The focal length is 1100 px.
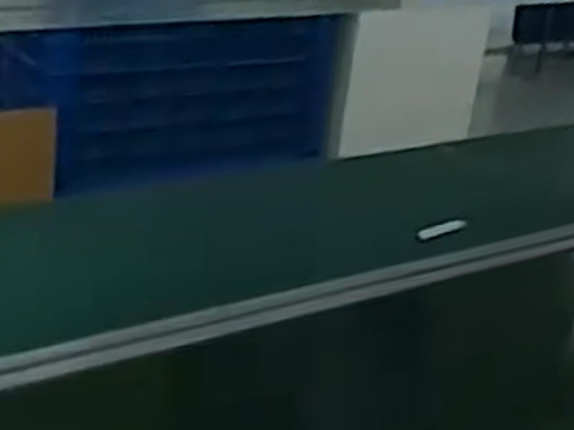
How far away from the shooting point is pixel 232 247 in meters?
1.676

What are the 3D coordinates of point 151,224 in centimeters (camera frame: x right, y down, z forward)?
(-21.5, 1.5, 173.0)

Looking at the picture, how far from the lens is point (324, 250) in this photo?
1.443 m

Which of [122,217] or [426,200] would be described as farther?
[122,217]

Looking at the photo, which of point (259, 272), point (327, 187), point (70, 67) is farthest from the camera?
point (70, 67)

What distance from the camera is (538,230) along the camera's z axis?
1293 millimetres

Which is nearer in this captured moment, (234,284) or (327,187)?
(327,187)

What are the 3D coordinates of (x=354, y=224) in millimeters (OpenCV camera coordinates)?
(87, 12, 1420)

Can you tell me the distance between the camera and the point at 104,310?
1.741m

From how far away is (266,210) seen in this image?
166.4cm

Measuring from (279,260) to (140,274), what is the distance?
0.786 ft

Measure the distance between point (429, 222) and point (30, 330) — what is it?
2.409ft

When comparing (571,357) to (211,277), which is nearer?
(571,357)

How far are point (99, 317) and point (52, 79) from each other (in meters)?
0.549

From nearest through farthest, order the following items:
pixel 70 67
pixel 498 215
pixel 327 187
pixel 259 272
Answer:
pixel 498 215 < pixel 327 187 < pixel 259 272 < pixel 70 67

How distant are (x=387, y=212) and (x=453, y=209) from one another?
0.094 meters

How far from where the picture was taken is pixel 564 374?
1471mm

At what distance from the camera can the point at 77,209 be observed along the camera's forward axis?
175.5cm

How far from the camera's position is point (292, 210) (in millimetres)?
1637

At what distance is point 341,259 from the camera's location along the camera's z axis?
1427 mm

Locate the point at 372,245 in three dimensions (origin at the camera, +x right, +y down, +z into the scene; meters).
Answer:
(0.109, 0.039, 1.396)

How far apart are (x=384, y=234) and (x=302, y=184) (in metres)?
0.276

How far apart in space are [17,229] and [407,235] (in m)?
0.704
